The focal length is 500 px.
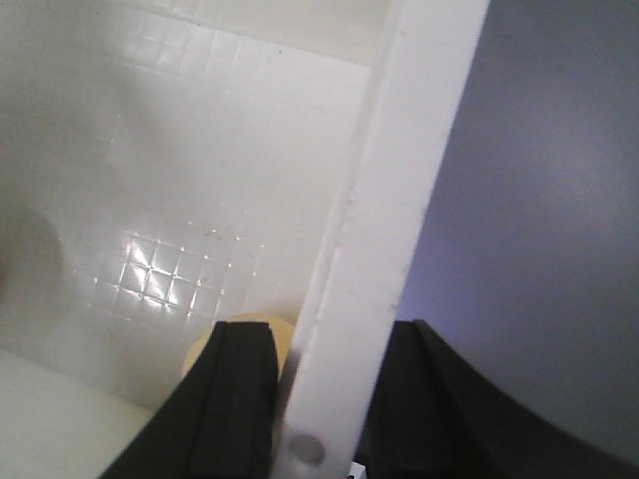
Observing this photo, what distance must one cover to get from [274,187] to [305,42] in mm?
92

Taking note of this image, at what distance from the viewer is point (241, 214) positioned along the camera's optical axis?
13.03 inches

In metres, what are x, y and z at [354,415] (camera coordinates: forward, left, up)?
(0.082, -0.006, -0.029)

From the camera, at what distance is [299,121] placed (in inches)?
12.64

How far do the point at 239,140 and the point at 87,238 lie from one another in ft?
0.42

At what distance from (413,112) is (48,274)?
1.124 ft

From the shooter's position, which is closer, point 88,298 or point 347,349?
point 347,349

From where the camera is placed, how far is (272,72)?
32.2 centimetres

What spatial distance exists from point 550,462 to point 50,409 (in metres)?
0.31

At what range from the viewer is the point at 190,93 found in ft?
1.09

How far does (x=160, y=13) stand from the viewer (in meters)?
0.33

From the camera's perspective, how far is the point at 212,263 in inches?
13.13

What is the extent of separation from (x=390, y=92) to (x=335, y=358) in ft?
0.15

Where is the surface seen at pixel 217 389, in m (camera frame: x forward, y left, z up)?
(0.086, 0.017, -0.026)

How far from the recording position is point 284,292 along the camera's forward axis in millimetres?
327

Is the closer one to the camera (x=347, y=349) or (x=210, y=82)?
(x=347, y=349)

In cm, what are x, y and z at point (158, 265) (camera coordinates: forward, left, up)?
(34.0, 10.9, -1.8)

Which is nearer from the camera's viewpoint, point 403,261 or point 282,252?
point 403,261

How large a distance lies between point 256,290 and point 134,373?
0.333 feet

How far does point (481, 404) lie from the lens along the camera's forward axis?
8.0cm

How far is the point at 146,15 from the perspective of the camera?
0.34 metres
